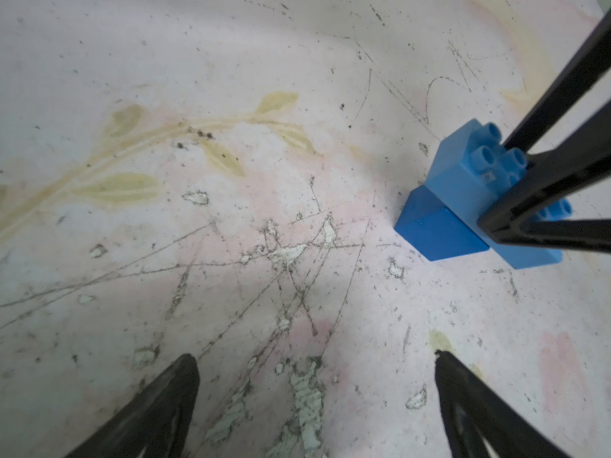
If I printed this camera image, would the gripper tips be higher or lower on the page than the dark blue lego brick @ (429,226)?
Lower
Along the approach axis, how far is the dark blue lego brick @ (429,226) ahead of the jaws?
6 centimetres
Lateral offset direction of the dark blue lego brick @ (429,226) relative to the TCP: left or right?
Right
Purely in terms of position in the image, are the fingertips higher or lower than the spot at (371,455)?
Higher
